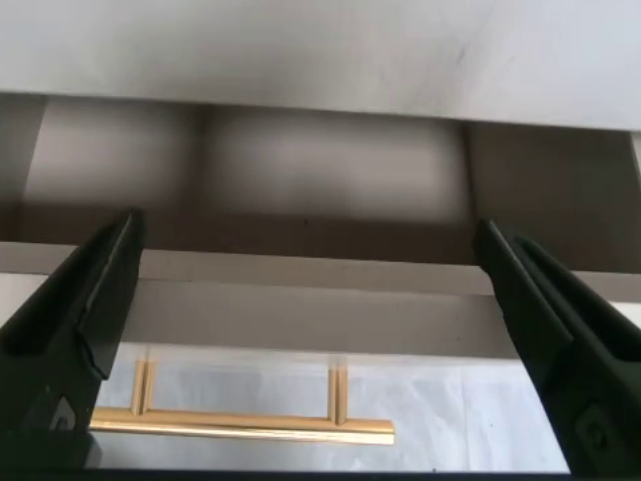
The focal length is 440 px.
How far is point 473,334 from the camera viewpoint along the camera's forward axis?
13.1 cm

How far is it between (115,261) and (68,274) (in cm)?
1.2

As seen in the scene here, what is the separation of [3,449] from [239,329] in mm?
75

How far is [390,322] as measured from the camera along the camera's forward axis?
13.2 cm

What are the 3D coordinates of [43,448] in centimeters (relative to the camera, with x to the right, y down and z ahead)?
(-3.9, 2.9, 5.8)

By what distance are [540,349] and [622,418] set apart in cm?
2.2

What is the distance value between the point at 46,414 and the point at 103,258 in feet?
0.127

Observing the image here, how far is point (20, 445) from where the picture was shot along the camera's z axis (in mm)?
58

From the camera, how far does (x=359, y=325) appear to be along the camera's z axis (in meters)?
0.132

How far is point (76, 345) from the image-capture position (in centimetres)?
8.2

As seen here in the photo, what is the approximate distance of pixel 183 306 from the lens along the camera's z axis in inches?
5.03

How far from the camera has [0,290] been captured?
0.122m

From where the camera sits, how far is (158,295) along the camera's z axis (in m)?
0.127

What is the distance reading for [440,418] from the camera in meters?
0.605

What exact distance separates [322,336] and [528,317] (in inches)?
2.17

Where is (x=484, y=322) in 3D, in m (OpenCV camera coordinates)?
(0.048, 0.024, 0.133)

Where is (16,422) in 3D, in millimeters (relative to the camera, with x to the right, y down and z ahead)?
(-46, 28, 62)
